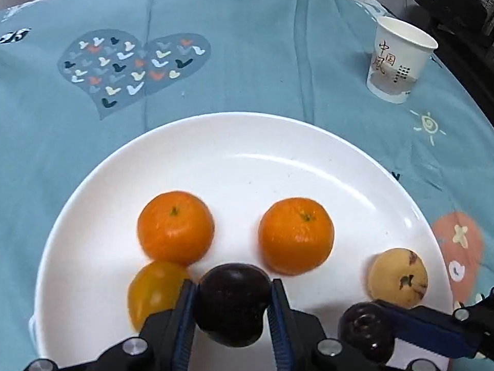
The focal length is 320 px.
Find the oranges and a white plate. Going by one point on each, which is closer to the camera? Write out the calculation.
Oranges: pixel (176, 226), depth: about 16.7 cm
White plate: pixel (241, 138), depth: about 22.4 cm
Comparison: 16.7 < 22.4
Answer: oranges
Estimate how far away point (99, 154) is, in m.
0.23
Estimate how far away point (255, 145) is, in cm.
22.7
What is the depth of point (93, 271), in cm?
17.3
